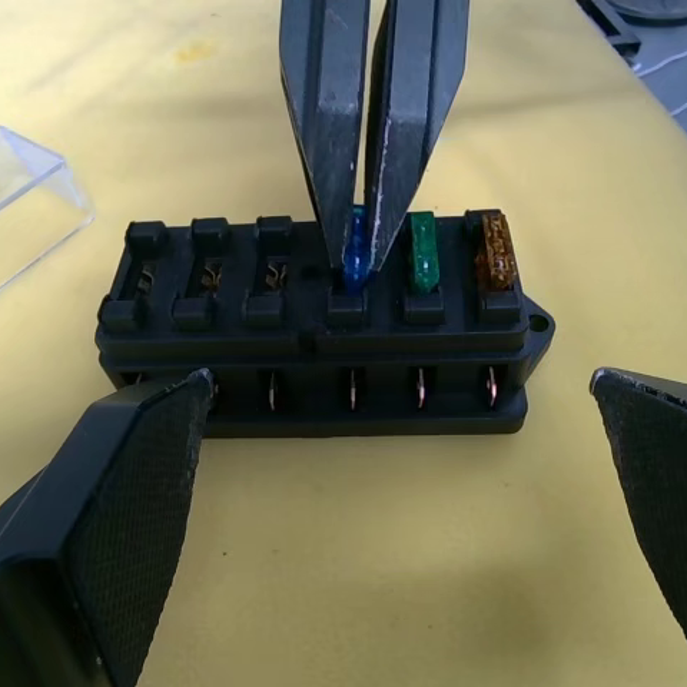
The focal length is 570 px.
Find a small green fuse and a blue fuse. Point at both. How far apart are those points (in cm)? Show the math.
Small green fuse: at (425, 265), depth ~ 11.2 cm
Blue fuse: at (355, 272), depth ~ 11.2 cm
Offset in the image plane ~ 1.4 cm
Depth offset = 11.2 - 11.2 = 0.0 cm
Distance = sqrt(offset in the image plane**2 + depth offset**2) = sqrt(1.4**2 + 0.0**2) = 1.4 cm
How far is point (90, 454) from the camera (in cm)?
6.7
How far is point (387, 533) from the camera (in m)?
0.11
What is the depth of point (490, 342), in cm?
10.9
